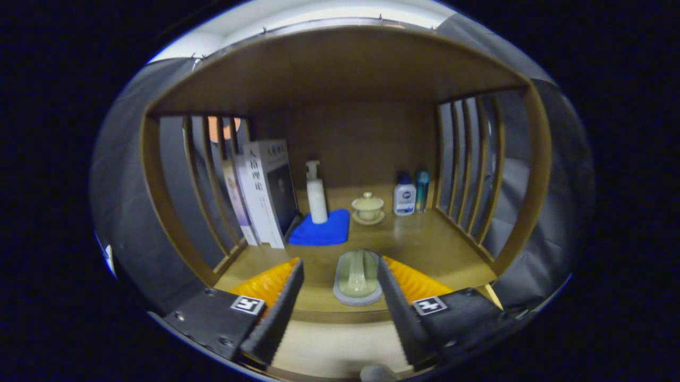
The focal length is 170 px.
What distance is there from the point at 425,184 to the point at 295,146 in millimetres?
380

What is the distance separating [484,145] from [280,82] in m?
0.375

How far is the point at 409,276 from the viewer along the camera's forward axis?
0.101 metres

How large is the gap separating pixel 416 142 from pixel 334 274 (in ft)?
1.386

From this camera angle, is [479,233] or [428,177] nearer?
[479,233]

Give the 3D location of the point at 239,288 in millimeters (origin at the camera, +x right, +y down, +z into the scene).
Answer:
(-67, 70, 76)

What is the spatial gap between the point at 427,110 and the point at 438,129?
0.236ft

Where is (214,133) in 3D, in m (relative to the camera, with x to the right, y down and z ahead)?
(-0.726, -0.387, 0.680)

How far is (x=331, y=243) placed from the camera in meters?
0.367

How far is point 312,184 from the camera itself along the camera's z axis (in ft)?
1.409

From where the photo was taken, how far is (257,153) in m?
0.278

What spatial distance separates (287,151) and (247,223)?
24.2 centimetres

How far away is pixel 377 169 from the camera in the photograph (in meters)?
0.458

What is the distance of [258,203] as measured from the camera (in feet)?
1.046

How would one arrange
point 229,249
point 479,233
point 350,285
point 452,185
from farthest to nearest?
point 452,185
point 229,249
point 479,233
point 350,285

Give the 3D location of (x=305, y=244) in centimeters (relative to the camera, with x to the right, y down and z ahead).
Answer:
(-9.0, 13.3, 36.8)

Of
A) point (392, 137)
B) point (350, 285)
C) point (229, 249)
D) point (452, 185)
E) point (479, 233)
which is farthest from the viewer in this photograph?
point (392, 137)

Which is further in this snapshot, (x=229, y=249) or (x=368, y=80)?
(x=229, y=249)

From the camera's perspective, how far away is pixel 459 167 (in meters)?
0.335

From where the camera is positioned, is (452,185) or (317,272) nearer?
(317,272)

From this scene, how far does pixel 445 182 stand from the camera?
0.433 meters

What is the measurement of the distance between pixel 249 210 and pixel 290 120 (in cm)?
28.5

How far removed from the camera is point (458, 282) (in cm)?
20.3
